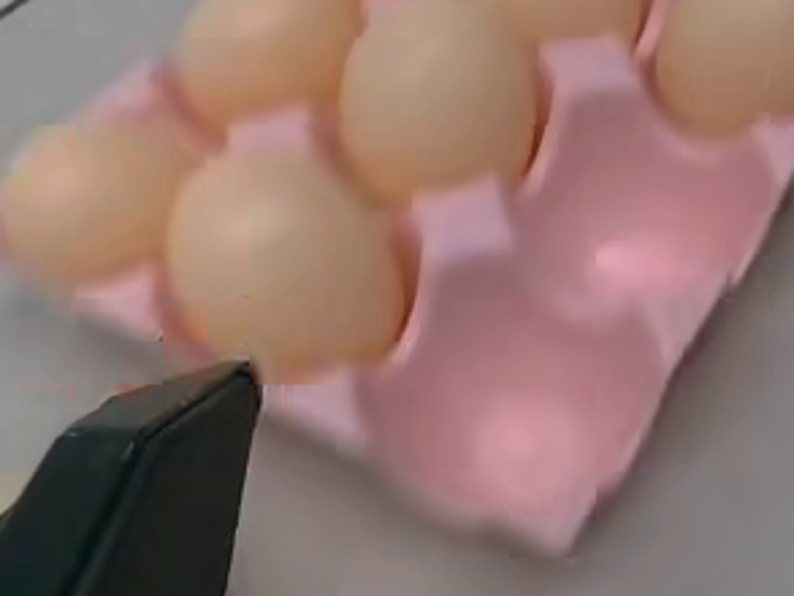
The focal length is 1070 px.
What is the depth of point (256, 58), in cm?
20.9
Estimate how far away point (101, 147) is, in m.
0.192
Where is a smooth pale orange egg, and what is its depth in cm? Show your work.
Position in the image: (283, 266)
Endpoints: (250, 152), (312, 374)
Apparent size = sqrt((312 - 250)^2 + (374 - 152)^2) = 230 px
Physical size: about 4.0 cm
Distance from the camera = focal length * physical size / apparent size = 1070 * 4.0 / 230 = 18.6 cm
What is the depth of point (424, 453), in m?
0.177
